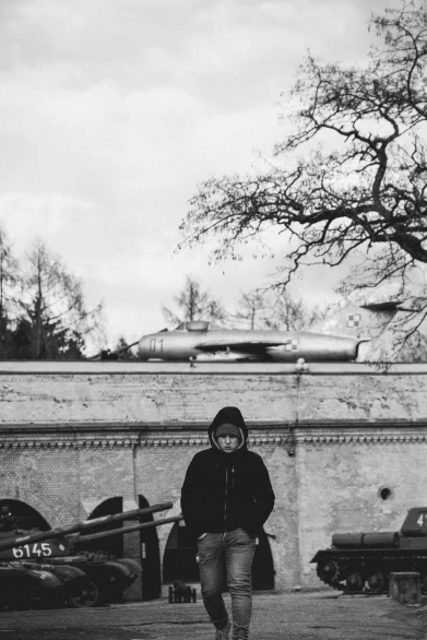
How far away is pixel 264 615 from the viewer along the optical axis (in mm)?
15113

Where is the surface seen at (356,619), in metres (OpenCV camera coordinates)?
(1.77, 3.70, 13.91)

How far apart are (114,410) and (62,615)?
16.2m

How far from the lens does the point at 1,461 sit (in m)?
32.3

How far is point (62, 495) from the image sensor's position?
32.3 meters

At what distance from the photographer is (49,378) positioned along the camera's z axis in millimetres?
33393

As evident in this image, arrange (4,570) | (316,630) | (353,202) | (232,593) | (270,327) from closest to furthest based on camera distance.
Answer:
(232,593) < (316,630) < (353,202) < (4,570) < (270,327)

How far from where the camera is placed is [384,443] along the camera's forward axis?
1353 inches

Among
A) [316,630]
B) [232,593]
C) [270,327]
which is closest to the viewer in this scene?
[232,593]

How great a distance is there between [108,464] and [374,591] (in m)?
8.97

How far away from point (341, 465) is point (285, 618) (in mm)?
19968

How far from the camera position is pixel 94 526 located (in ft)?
77.7

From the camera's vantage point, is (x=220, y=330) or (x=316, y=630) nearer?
(x=316, y=630)

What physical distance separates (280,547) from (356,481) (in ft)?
10.2

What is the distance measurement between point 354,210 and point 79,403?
1855cm

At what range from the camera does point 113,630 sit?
1243 cm

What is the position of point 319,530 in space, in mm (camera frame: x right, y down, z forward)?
(3130, 6214, 33395)

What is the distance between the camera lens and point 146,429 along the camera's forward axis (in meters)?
33.0

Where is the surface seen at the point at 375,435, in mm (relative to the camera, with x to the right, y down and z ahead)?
(4897, 3491, 34279)

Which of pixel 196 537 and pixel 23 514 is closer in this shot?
pixel 196 537

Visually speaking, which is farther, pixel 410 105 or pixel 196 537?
pixel 410 105

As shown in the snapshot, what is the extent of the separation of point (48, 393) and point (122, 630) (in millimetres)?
21270

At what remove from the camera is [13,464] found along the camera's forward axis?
32311mm
